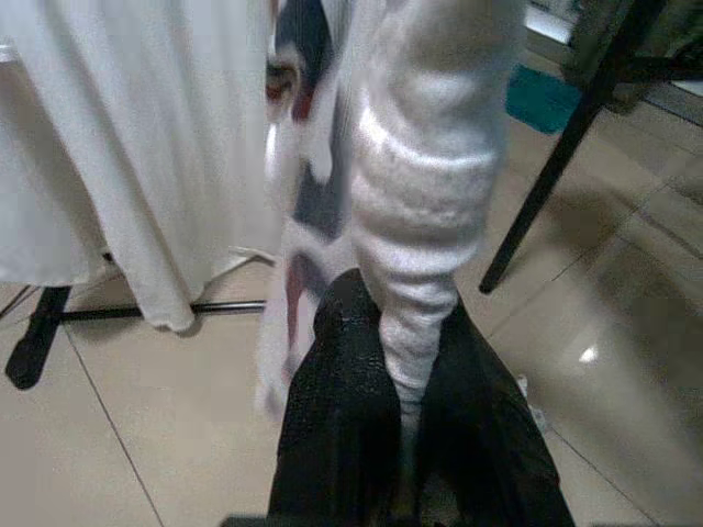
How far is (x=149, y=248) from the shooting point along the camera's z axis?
622 mm

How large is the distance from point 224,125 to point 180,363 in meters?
0.424

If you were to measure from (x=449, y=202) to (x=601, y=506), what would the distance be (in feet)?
2.761

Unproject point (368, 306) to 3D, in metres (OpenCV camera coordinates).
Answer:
(0.002, 0.007, 0.069)

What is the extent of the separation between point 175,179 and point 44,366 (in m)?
0.426

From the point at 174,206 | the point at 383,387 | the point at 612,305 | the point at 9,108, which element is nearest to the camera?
the point at 383,387

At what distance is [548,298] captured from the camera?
89.4 centimetres

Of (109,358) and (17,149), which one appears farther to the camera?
(109,358)

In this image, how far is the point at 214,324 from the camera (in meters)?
0.836

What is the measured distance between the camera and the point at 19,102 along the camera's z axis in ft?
1.497

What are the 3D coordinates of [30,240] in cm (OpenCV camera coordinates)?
(-39.4, -2.8, 53.6)

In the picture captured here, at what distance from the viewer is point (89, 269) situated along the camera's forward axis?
612mm

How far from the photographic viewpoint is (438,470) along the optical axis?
61 mm

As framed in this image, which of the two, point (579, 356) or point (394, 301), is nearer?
point (394, 301)

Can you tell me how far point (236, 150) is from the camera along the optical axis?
0.667 m

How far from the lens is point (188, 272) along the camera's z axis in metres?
0.763

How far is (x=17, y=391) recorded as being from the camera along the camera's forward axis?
0.729 metres

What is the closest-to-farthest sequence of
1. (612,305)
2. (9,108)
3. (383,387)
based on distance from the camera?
1. (383,387)
2. (9,108)
3. (612,305)

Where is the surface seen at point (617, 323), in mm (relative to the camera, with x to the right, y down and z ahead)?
(527, 119, 877)

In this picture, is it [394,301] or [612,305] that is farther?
[612,305]

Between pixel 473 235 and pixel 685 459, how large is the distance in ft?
3.204

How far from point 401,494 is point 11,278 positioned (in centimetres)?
64.3

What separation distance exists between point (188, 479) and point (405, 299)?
0.740m
